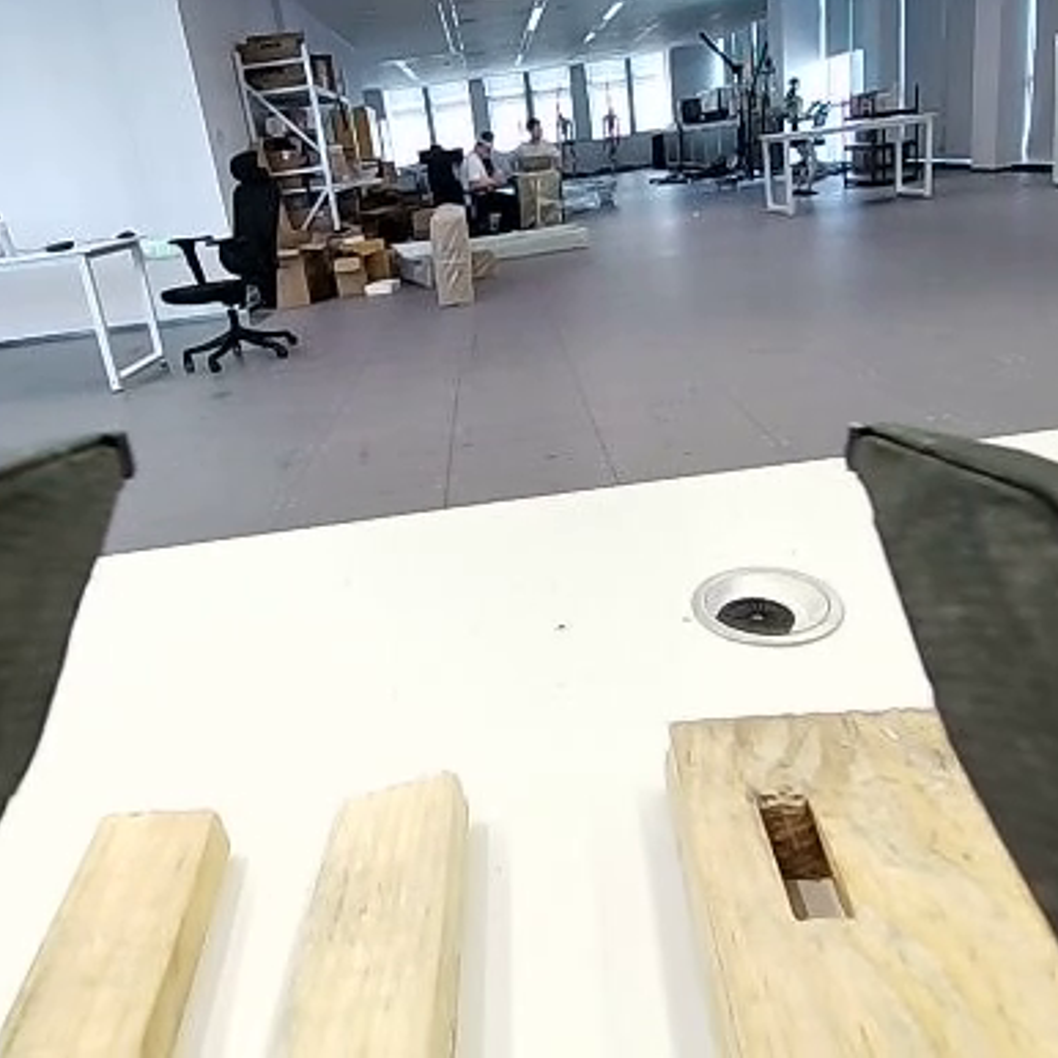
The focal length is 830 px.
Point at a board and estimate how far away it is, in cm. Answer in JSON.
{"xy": [376, 968], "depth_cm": 19.0}
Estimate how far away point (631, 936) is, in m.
0.211
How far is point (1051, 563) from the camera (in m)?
0.063
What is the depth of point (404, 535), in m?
0.465
